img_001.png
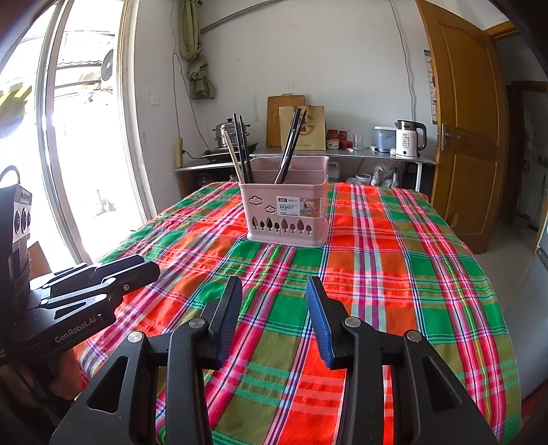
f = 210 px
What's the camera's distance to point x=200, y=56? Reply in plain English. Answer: Depth: 1.343 m.
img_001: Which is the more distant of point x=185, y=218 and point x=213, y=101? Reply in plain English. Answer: Point x=213, y=101 is further.
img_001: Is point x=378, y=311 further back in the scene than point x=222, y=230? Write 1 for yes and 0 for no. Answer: 0
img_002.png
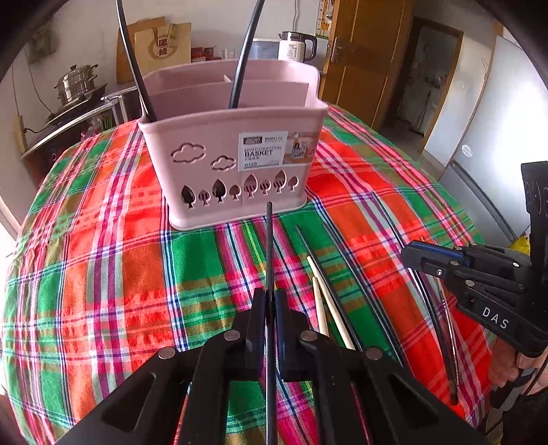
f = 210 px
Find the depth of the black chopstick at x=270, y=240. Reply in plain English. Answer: Depth: 0.155 m.
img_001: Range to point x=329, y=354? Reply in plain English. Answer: About 0.065 m from the camera.
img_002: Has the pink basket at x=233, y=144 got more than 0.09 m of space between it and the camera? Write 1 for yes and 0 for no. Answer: 1
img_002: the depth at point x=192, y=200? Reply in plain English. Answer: Close to 0.175 m.
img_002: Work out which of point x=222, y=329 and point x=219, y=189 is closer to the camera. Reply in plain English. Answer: I'd say point x=222, y=329.
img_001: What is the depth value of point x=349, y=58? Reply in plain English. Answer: The depth is 1.156 m.
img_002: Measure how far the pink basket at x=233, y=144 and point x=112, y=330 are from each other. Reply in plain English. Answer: About 0.177 m.
